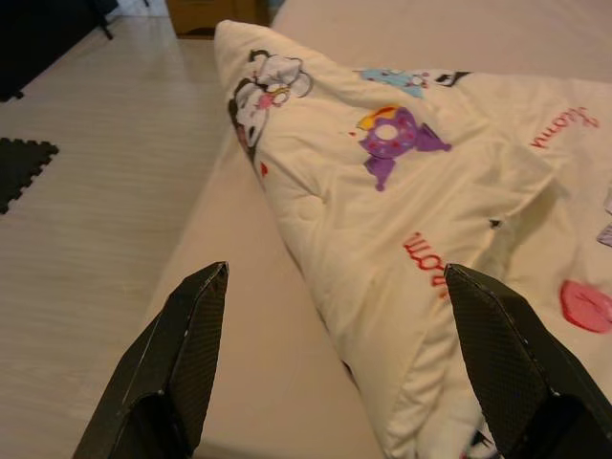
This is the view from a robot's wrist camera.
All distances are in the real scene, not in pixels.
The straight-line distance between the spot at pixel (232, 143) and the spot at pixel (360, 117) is 265 mm.
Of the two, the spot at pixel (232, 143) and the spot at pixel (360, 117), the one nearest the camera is the spot at pixel (360, 117).
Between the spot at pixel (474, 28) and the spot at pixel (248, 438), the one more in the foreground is the spot at pixel (248, 438).
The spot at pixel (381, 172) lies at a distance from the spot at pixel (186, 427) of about 459 mm.
